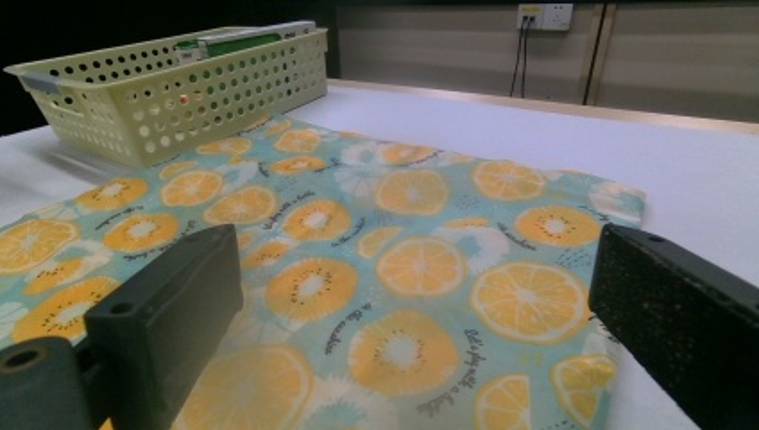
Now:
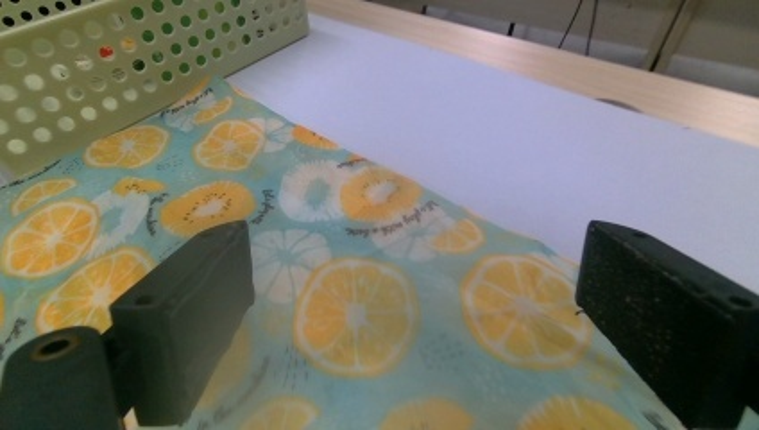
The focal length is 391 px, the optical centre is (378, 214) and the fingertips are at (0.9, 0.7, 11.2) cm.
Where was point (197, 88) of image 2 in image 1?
[262, 118]
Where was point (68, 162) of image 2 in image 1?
[186, 154]
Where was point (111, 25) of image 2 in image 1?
[189, 81]
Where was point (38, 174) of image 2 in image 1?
[169, 160]
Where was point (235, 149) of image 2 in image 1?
[302, 143]
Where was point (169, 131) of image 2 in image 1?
[250, 139]
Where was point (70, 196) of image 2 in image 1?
[196, 168]
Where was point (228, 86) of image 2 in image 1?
[284, 116]
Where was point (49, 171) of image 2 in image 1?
[175, 158]
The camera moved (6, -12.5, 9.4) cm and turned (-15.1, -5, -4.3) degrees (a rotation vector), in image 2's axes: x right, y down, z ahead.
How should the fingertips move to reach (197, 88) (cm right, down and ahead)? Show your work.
In image 1: (262, 118)
Lens distortion: small
Without the rotation = (262, 118) rotated by (15.1, 5, 4.3) degrees = (300, -6)
Disparity in x = 300 - 197 = 103 px
Pixels from centre = 300 - 378 = -78 px
Depth = (focal length × move right - pixels from centre × move ahead) / disparity = (391 × 6 - (-78) × 9.4) / 103 = (2346 - (-733.2)) / 103 = 3079.2 / 103 = 29.9 cm
Right of the camera ≈ -14.0 cm
Down from the camera ≈ -9.7 cm
From the fingertips = (right, down, depth) - fingertips = (-14.0, -9.7, 29.9) - (0.9, 0.7, 11.2) = (-14.9, -10.4, 18.7) cm
Between the fingers? no
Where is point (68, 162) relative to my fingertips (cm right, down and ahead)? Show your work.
In image 1: (186, 154)
Lens distortion: small
Without the rotation = (186, 154) rotated by (15.1, 5, 4.3) degrees = (222, 32)
Disparity in x = 222 - 68 = 154 px
Pixels from centre = 222 - 378 = -156 px
Depth = (focal length × move right - pixels from centre × move ahead) / disparity = (391 × 6 - (-156) × 9.4) / 154 = (2346 - (-1466.4)) / 154 = 3812.4 / 154 = 24.8 cm
Right of the camera ≈ -19.9 cm
Down from the camera ≈ -3.4 cm
From the fingertips = (right, down, depth) - fingertips = (-19.9, -3.4, 24.8) - (0.9, 0.7, 11.2) = (-20.8, -4.1, 13.6) cm
Between the fingers? no
